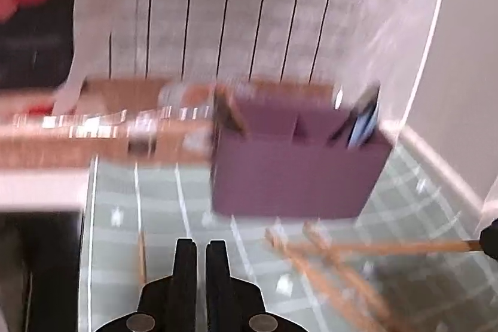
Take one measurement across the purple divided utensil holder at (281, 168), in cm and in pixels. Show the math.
Physical size ≈ 13.0 cm
Edges: (299, 217), (303, 101)
Apparent size = sqrt((303 - 299)^2 + (217 - 101)^2) = 116 px
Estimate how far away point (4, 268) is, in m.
0.272
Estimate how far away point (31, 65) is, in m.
0.367
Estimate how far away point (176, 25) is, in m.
0.375
